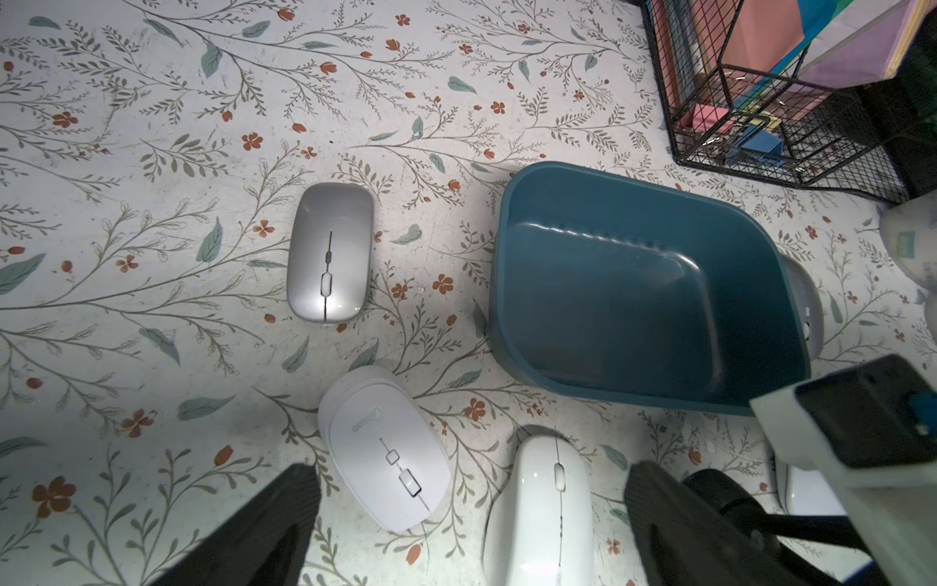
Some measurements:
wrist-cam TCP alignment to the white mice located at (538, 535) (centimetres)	4 to the right, 13 down
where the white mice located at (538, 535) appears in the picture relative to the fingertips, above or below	below
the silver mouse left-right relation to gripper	left
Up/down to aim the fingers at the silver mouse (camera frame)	up
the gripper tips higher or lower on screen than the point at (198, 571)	higher
